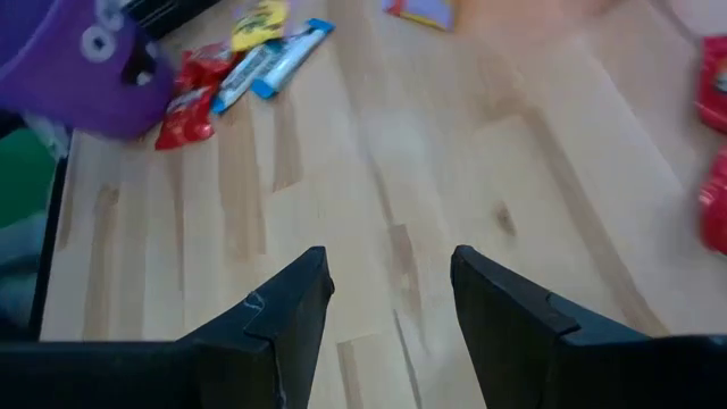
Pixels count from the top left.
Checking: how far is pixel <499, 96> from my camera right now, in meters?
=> 0.255 meters
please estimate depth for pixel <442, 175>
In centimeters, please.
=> 25.2 centimeters
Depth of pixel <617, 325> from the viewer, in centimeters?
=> 6.4 centimeters
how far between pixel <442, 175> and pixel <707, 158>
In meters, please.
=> 0.142 meters
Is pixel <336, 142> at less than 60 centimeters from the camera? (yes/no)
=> Yes
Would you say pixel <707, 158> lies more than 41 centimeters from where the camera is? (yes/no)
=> No
